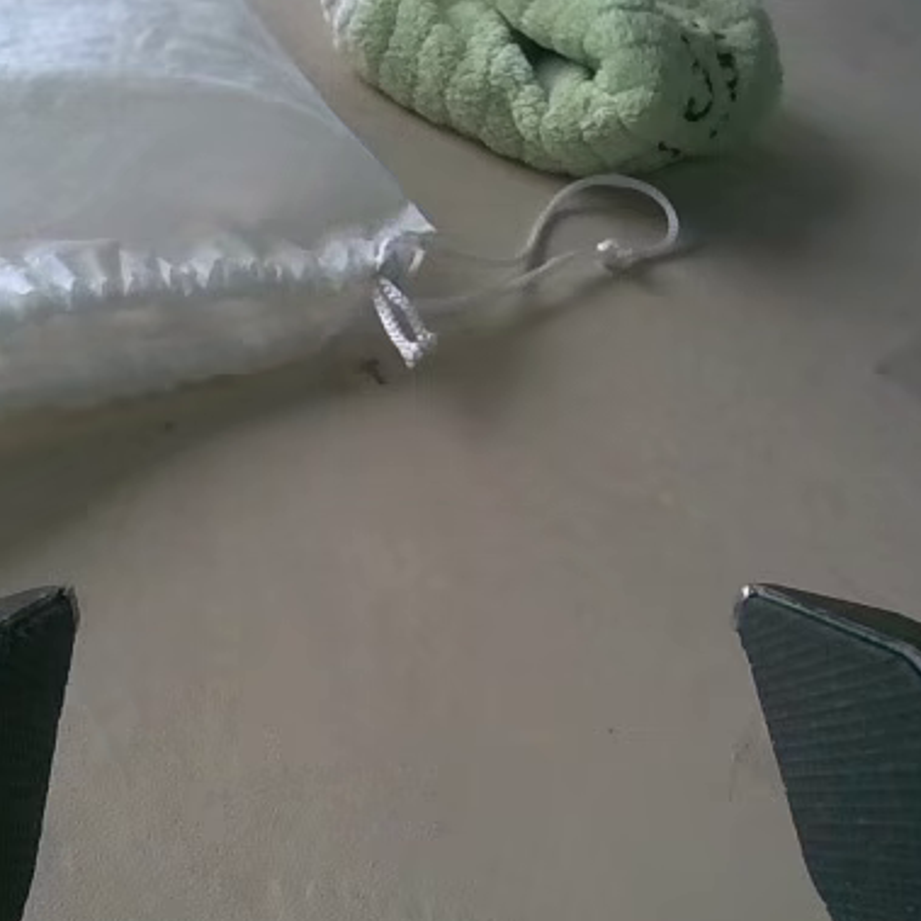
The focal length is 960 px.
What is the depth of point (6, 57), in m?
0.225
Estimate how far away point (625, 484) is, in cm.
24.6
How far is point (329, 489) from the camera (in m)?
0.225
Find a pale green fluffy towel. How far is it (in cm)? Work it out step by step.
Position in the image: (577, 81)
Edge pixels: (370, 81), (778, 81)
Apparent size = 778 - 370 = 408 px
True size ~ 13.5 cm
Depth = focal length * true size / apparent size = 960 * 13.5 / 408 = 31.8 cm
